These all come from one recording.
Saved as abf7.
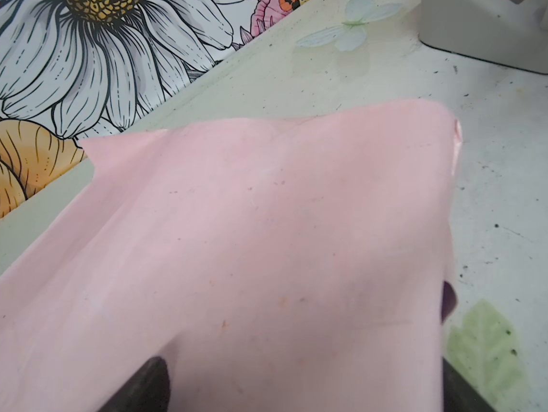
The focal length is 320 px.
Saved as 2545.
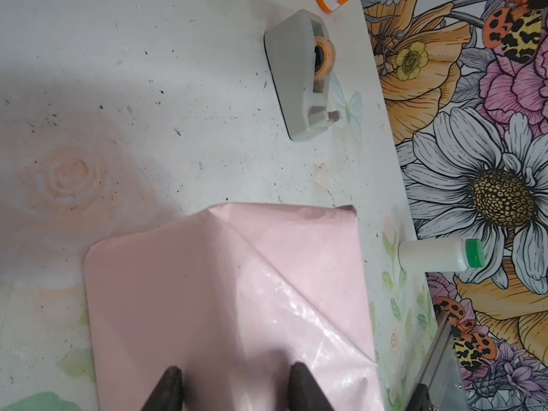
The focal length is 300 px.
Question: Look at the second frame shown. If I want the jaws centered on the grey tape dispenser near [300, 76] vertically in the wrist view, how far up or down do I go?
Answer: 2.8 inches up

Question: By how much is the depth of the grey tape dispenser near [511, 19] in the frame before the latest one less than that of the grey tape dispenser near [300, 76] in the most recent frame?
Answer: 3.5 inches

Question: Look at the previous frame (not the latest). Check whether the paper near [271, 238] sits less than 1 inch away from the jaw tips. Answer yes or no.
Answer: no

